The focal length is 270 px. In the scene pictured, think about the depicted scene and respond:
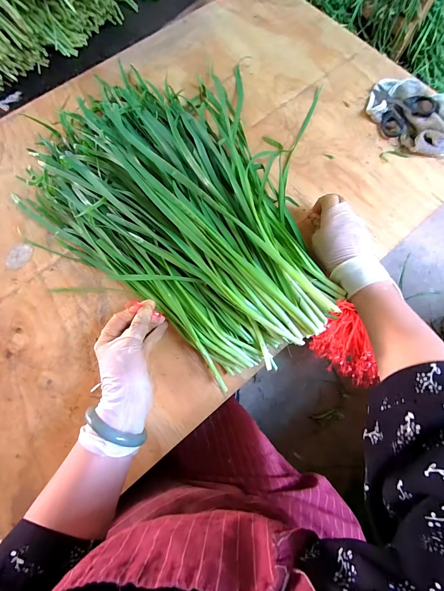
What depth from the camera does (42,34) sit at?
0.524 m

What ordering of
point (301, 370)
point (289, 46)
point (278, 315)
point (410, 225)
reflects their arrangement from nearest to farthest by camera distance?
point (278, 315), point (410, 225), point (289, 46), point (301, 370)

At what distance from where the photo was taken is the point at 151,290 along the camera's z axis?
1.128 feet

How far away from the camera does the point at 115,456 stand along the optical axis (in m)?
0.264

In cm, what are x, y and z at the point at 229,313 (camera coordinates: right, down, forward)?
(0.9, 2.1, 32.7)

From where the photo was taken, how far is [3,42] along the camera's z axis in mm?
489

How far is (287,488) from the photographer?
357 mm

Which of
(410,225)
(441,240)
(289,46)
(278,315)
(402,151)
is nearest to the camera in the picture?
(278,315)

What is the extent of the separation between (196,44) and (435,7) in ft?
4.164

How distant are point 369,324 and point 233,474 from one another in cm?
24.6

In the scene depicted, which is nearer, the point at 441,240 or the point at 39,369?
the point at 39,369

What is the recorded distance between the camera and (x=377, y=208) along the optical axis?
1.399 ft

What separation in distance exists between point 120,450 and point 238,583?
0.154 metres

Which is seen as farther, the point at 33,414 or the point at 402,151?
the point at 402,151

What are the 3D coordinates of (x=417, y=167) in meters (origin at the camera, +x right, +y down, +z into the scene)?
(0.321, -0.210, 0.449)

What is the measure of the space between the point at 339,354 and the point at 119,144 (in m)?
0.617

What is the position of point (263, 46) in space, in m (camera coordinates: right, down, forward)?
(0.081, -0.487, 0.534)

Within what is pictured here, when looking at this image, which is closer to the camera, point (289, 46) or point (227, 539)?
point (227, 539)

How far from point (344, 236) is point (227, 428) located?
0.973 ft

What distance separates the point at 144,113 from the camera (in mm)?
429

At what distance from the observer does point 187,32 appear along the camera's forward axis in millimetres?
555

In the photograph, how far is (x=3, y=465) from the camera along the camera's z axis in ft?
1.079

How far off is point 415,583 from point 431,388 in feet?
0.455
